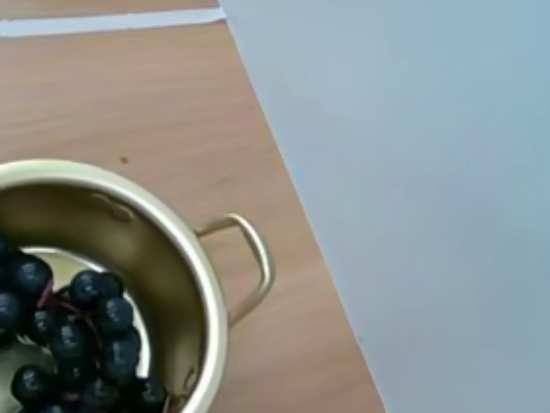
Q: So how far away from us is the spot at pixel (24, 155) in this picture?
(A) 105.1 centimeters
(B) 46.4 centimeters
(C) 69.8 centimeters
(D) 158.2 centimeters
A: (B) 46.4 centimeters
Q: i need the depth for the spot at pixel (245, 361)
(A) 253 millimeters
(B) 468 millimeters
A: (B) 468 millimeters
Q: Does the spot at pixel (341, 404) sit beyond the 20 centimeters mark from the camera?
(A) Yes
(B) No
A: (A) Yes
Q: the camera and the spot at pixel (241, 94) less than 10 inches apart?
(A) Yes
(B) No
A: (B) No
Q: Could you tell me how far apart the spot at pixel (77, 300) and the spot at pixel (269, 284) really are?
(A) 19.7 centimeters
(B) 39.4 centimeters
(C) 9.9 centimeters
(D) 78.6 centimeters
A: (C) 9.9 centimeters
